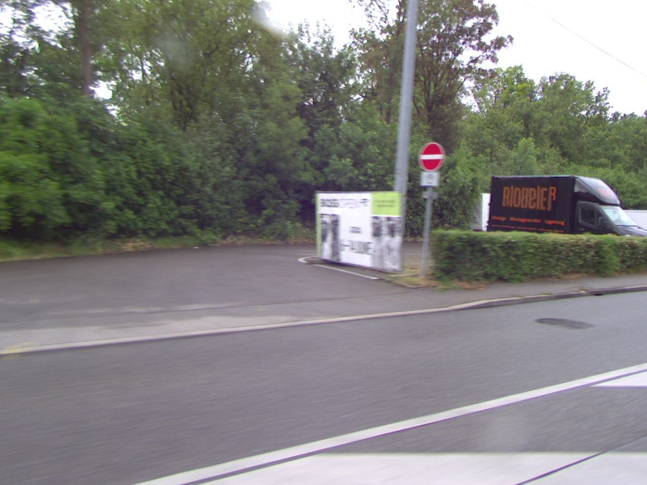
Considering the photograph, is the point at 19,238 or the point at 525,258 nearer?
the point at 525,258

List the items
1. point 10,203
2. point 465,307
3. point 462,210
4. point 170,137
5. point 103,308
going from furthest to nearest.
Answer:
point 462,210 > point 170,137 > point 10,203 > point 465,307 > point 103,308

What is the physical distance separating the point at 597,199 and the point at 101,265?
16655 millimetres

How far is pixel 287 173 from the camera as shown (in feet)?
75.4

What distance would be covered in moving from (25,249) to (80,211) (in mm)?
2077

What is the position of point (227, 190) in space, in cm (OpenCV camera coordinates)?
(-420, -216, 2121)

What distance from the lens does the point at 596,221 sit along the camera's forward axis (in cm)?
1759

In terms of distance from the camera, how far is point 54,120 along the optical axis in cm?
1501

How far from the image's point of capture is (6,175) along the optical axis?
13.4 m

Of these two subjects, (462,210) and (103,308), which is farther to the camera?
(462,210)

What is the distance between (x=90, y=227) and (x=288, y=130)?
8.99 metres

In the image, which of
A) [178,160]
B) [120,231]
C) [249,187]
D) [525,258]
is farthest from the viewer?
[249,187]

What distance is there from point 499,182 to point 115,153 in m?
15.3

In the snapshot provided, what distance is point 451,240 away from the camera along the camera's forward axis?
1059cm

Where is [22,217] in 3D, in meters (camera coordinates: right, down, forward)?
(-9.07, -0.72, 14.62)

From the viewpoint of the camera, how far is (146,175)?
58.1 ft

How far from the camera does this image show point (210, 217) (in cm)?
2072

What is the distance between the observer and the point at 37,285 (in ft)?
29.0

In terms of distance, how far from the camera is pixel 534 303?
29.8ft

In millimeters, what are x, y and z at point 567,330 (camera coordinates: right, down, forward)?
(3494, 1217, 7076)

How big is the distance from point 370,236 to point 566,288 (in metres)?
4.39

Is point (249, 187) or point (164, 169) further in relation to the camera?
point (249, 187)

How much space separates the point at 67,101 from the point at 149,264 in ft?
23.1
